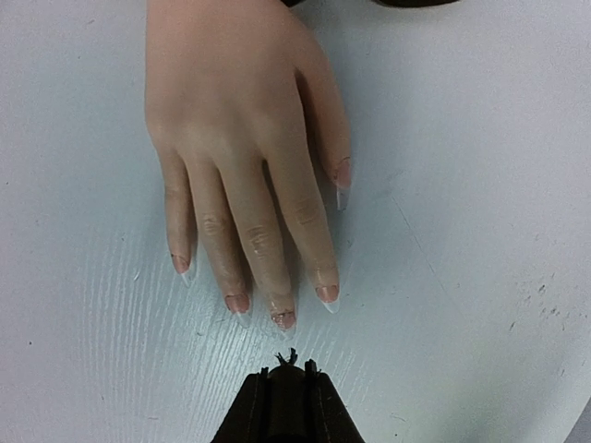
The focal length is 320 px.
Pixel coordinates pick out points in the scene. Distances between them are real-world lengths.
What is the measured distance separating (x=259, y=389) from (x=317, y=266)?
66mm

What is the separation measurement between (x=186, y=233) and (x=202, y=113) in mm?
55

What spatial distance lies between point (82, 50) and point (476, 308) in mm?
279

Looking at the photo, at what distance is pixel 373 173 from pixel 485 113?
0.082m

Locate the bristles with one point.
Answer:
[292, 355]

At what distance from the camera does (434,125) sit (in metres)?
0.153

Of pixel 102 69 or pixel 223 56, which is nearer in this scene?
pixel 223 56

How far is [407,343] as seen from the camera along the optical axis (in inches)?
6.33

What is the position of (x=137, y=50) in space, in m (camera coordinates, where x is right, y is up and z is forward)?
(-0.084, 0.095, 0.144)

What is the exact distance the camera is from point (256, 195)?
12.7cm

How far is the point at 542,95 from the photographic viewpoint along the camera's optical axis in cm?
15.4

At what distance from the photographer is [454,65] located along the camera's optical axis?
15.1 cm

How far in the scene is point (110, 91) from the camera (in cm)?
14.5

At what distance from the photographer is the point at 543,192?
6.21 inches

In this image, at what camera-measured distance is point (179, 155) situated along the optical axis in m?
0.130

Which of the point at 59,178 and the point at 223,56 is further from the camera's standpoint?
the point at 59,178

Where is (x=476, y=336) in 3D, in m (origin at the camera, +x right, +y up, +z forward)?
(0.114, -0.069, 0.162)
